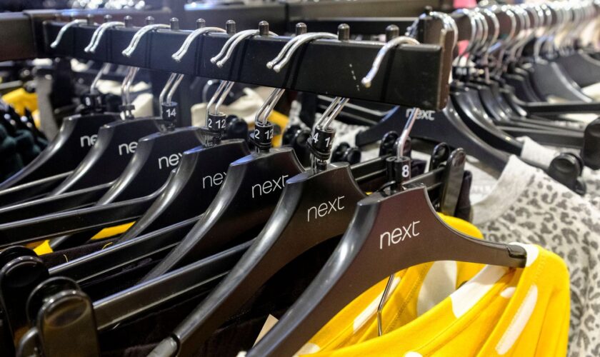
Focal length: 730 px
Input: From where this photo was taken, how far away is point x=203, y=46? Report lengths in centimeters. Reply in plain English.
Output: From where the picture was taken, point x=203, y=46 is about 79.5 centimeters away.
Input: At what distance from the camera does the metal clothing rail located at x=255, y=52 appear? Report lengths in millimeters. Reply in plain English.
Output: Measured from the camera, the metal clothing rail located at x=255, y=52 is 754 millimeters away.
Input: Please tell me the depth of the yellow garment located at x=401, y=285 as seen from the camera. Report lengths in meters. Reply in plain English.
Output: From the viewpoint of this photo, the yellow garment located at x=401, y=285 is 0.858 meters away.
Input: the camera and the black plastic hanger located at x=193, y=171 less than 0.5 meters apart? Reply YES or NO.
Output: NO
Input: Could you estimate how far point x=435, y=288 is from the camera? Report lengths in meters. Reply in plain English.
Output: Point x=435, y=288 lies at roughly 0.894 meters from the camera.
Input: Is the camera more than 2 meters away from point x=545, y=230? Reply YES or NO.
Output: NO
